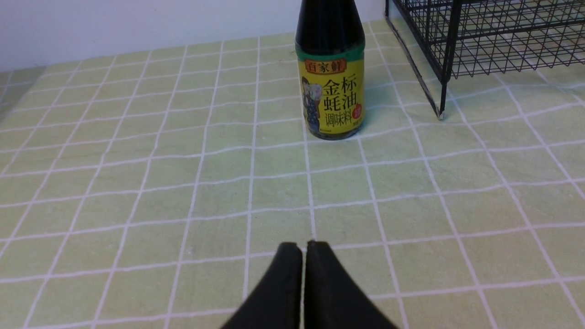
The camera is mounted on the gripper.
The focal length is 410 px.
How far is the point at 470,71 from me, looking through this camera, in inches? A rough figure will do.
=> Approx. 17 inches
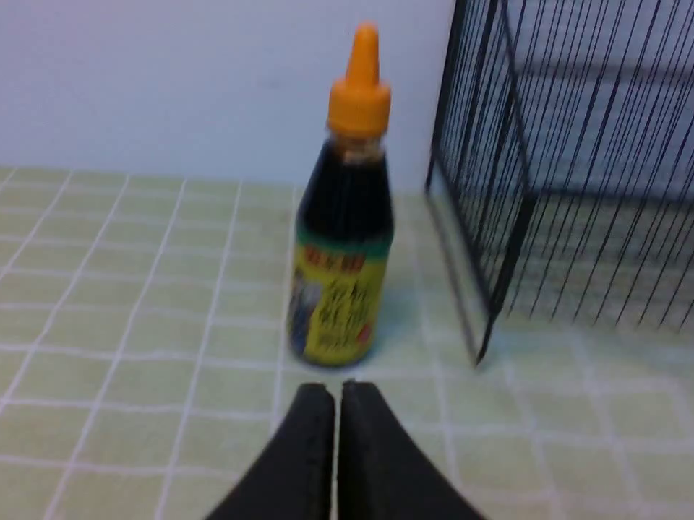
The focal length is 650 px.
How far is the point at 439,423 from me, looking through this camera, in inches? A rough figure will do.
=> Approx. 14 inches
